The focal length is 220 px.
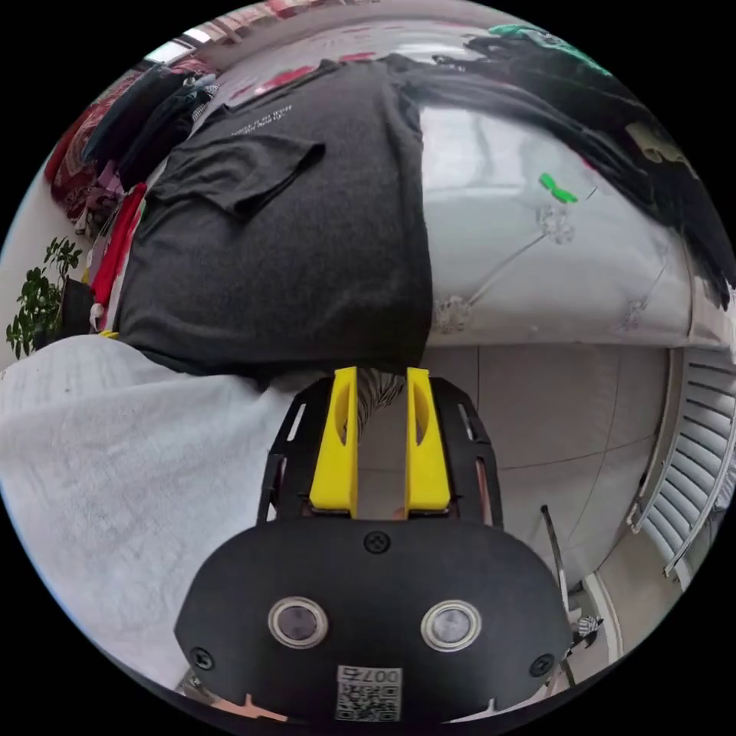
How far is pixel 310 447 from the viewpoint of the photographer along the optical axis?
2.92 inches

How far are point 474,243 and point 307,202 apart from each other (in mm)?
121

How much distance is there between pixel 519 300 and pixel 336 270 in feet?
0.387

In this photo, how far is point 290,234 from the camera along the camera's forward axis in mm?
129

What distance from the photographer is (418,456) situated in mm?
70

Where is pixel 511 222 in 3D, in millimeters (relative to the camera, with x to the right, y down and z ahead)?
(90, -96, 97)

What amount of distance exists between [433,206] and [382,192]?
3.6cm

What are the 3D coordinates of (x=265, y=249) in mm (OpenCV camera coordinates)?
(-77, -94, 135)

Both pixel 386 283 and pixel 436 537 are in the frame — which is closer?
pixel 436 537

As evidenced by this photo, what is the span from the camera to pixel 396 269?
0.122 metres

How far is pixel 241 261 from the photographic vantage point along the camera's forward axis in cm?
14.0

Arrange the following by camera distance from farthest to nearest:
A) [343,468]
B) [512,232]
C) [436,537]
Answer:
1. [512,232]
2. [343,468]
3. [436,537]

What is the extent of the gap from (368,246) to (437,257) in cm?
4.3

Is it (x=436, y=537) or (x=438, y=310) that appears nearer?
(x=436, y=537)

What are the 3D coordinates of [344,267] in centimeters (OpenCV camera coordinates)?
(-1.6, -7.0, 12.8)

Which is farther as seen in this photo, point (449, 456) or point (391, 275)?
point (391, 275)

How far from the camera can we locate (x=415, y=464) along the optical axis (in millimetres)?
68

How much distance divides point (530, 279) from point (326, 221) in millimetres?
136

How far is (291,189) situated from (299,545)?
21.2cm

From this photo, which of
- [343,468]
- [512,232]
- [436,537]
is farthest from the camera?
[512,232]

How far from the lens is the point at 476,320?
0.414ft

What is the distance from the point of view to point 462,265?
0.367 feet

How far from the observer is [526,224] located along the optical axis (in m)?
0.095
